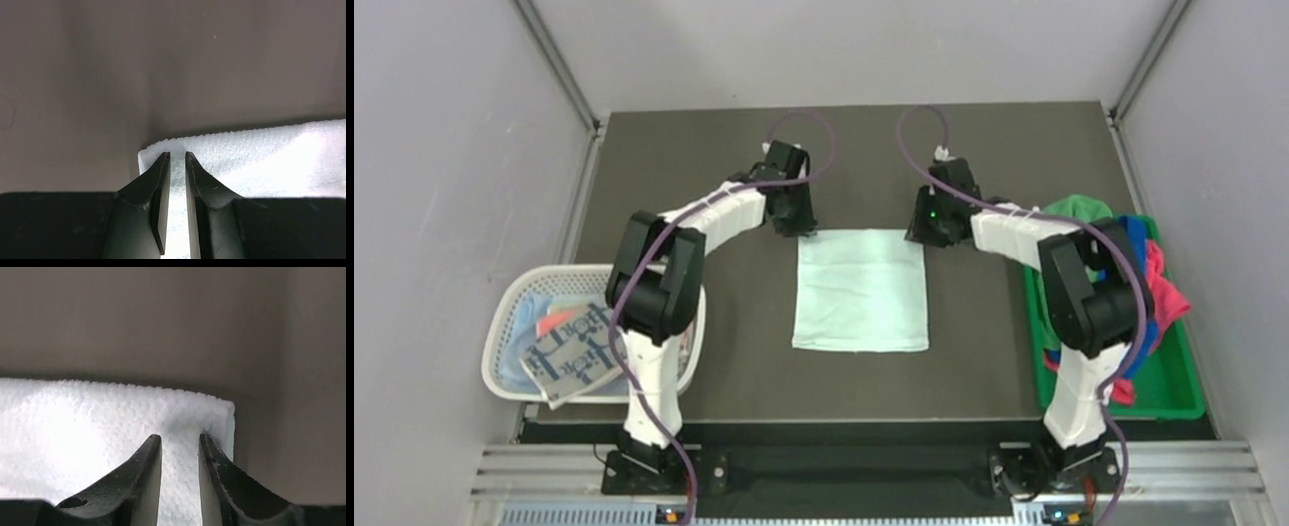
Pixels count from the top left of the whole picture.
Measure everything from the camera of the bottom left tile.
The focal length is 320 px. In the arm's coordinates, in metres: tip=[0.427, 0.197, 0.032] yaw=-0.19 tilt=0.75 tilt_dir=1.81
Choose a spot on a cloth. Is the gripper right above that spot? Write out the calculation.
Cloth: pixel (50, 428)
Where the gripper would land: (184, 436)
Error right in the image ≈ -0.081 m
Error up in the image ≈ -0.004 m
Image right, in the arm's axes = (cos(yaw), sin(yaw)) = (cos(-0.19), sin(-0.19)) = (0.982, -0.189)
Image up, in the arm's axes = (-sin(yaw), cos(yaw)) = (0.189, 0.982)
Move = error right × image right + error up × image up = -0.081 × (0.982, -0.189) + (-0.004) × (0.189, 0.982) = (-0.080, 0.011) m
New position = tip + move = (0.427, 0.197) + (-0.080, 0.011) = (0.347, 0.208) m
Distance to move = √((-0.080)² + 0.011²) = 0.081 m
Lined up (within 0.02 m)? 0.081 ≥ 0.02, so no
